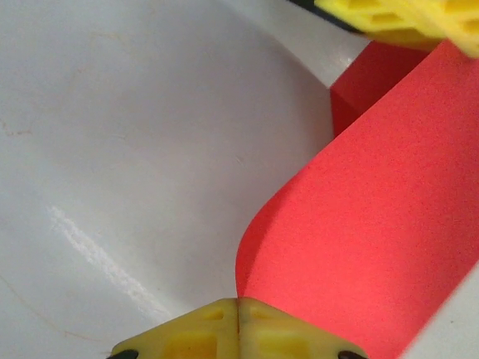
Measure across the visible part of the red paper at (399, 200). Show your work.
Physical size ≈ 6.9 cm
Endpoints: (331, 143), (475, 263)
Size in the image = sqrt((475 - 331)^2 + (263 - 143)^2) = 187 px
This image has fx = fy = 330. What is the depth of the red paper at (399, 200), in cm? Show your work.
Depth = focal length * physical size / size in the image = 330 * 6.9 / 187 = 12.2 cm
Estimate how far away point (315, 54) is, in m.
0.148
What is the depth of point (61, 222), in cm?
14.8
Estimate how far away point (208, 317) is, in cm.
8.0
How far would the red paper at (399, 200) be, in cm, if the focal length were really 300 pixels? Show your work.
Depth = focal length * physical size / size in the image = 300 * 6.9 / 187 = 11.1 cm
